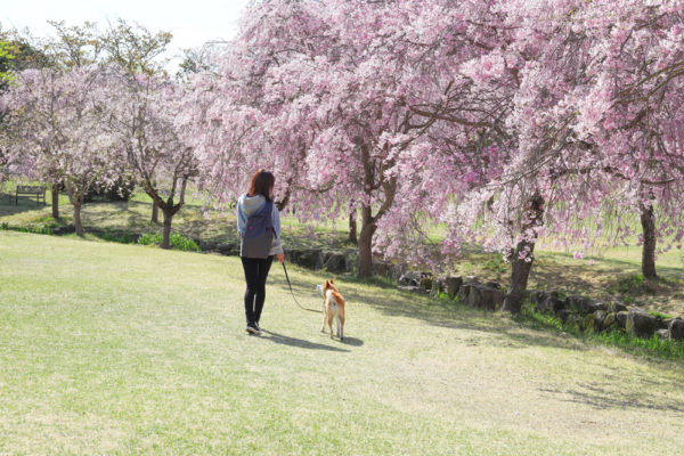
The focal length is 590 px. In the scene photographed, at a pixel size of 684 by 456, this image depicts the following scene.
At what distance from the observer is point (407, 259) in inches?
687

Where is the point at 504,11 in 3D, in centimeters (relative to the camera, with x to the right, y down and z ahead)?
(320, -426, 1170)

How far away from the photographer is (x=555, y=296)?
54.2ft

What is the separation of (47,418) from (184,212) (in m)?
32.5

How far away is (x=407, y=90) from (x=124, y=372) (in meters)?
9.08

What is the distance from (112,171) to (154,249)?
727 centimetres

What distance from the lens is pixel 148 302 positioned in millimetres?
9414

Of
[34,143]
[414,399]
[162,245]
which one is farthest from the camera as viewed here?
[34,143]

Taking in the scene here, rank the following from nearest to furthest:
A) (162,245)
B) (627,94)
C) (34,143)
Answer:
(627,94)
(162,245)
(34,143)

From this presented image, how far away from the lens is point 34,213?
111ft

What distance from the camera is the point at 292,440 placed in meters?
4.12

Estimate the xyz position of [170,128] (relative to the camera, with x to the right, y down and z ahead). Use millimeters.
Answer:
(-7076, -4114, 24453)

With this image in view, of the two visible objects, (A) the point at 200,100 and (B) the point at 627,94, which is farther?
(A) the point at 200,100

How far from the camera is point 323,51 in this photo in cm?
1636

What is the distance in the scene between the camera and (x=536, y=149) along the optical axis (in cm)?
825

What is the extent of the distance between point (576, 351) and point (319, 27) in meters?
11.0

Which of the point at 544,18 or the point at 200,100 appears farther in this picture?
the point at 200,100

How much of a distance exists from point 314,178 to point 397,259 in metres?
8.72

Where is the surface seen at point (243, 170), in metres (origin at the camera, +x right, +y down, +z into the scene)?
(-2.82, -1.65, 16.97)

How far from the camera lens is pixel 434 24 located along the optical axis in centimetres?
1141

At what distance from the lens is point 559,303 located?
16.2m

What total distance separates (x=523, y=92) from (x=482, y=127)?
391cm

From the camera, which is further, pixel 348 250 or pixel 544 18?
pixel 348 250
